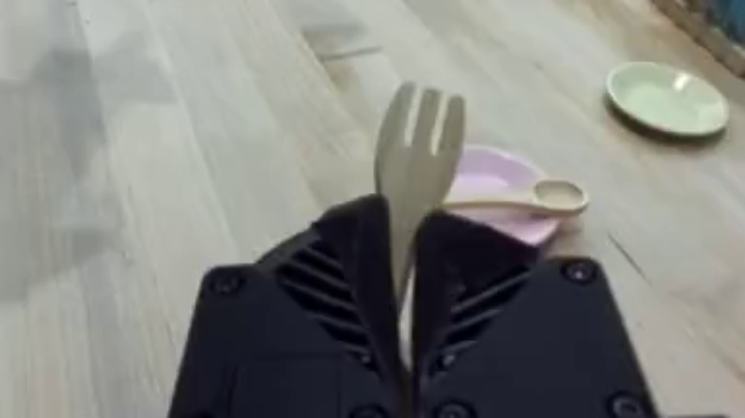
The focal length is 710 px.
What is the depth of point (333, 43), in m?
0.485
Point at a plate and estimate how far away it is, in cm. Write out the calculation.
Pixel: (666, 97)
Endpoints: (609, 80), (726, 119)
Apparent span = sqrt((726 - 609)**2 + (119 - 80)**2) = 123 px
True span ~ 7.7 cm
Distance = focal length * true span / apparent span = 710 * 7.7 / 123 = 44.4 cm
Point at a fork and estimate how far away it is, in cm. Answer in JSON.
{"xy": [417, 165], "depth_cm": 19.6}
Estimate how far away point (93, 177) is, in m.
0.357
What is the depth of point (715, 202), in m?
0.399
